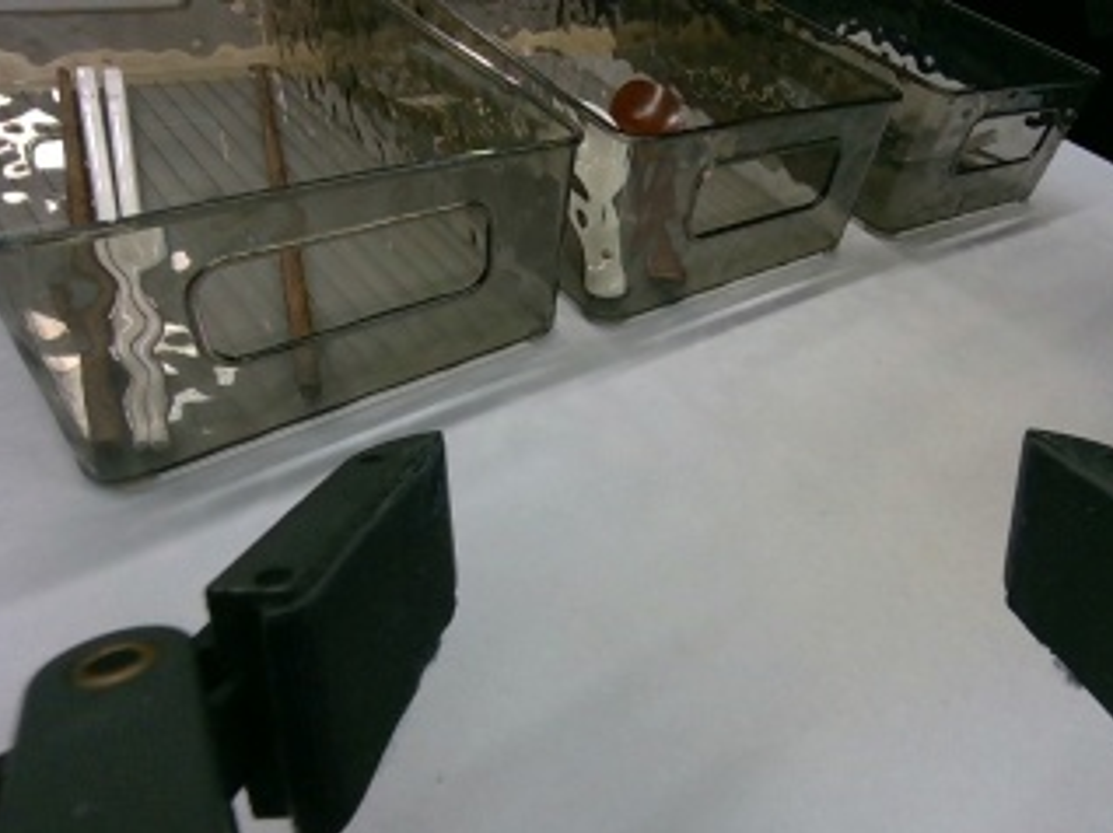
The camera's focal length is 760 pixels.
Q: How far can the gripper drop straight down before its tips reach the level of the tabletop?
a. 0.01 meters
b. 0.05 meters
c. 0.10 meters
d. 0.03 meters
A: c
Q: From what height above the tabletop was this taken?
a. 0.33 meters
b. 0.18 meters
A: b
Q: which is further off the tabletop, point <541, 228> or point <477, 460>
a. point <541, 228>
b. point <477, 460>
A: a
